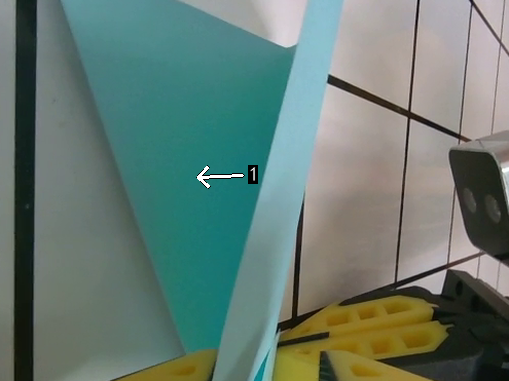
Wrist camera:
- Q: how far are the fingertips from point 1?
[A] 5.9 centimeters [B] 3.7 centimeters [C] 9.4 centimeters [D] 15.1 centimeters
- A
